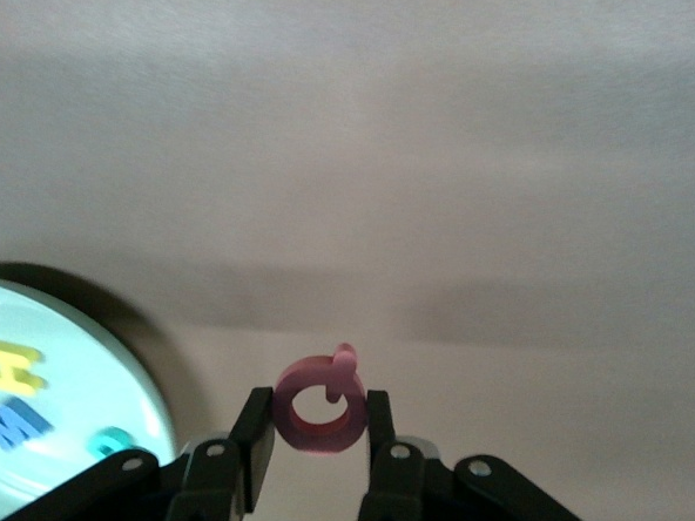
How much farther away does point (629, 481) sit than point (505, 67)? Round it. 8 centimetres
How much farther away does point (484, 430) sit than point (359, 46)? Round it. 7 centimetres
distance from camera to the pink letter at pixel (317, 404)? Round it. 26 centimetres
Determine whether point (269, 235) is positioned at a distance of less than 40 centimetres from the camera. yes
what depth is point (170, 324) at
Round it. 25 centimetres
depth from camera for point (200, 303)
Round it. 25 centimetres
